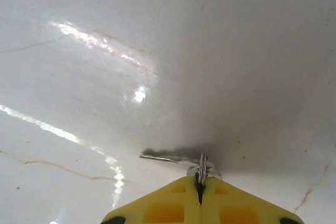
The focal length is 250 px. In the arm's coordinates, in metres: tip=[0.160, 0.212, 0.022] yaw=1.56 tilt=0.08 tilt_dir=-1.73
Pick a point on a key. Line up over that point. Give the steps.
Key: pixel (202, 170)
Where the gripper would land: (203, 176)
Offset right in the image ≈ 0.000 m
Offset up in the image ≈ 0.008 m
Image right, in the arm's axes = (cos(yaw), sin(yaw)) = (cos(1.56), sin(1.56)) = (0.011, 1.000)
Image up, in the arm's axes = (-sin(yaw), cos(yaw)) = (-1.000, 0.011)
Move = offset right * image right + offset up * image up = 0.000 * (0.011, 1.000) + 0.008 * (-1.000, 0.011) = (-0.008, 0.000) m
Goal = tip + move = (0.160, 0.212) + (-0.008, 0.000) = (0.152, 0.212) m
Length of the move = sqrt((-0.008)^2 + 0.000^2) = 0.008 m
Lined up before the move (within 0.02 m)? 0.008 < 0.02, so yes
